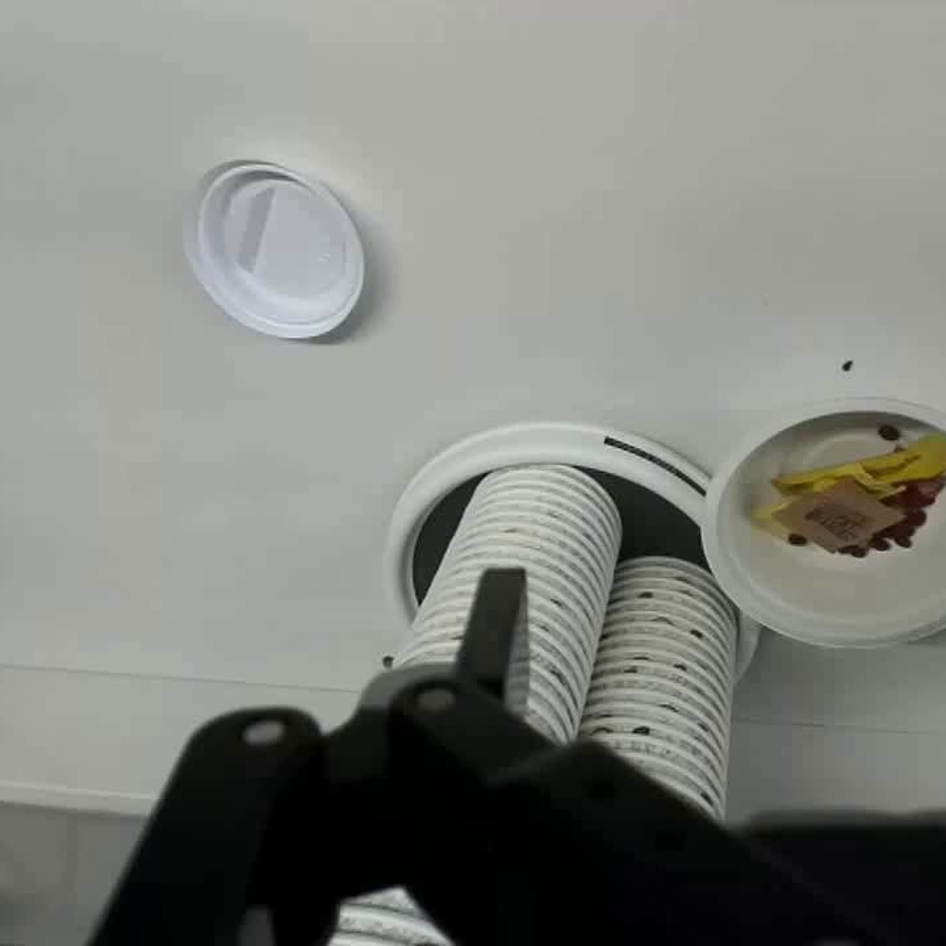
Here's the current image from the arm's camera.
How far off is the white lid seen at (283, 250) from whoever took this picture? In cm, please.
Approx. 50.8 cm.
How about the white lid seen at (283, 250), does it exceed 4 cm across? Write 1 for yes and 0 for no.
1
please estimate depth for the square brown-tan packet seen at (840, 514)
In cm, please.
Approx. 51.4 cm.
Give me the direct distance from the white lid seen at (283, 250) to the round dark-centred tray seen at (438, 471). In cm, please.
Approx. 14.2 cm.
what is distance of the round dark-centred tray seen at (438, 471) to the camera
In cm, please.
Approx. 54.0 cm.
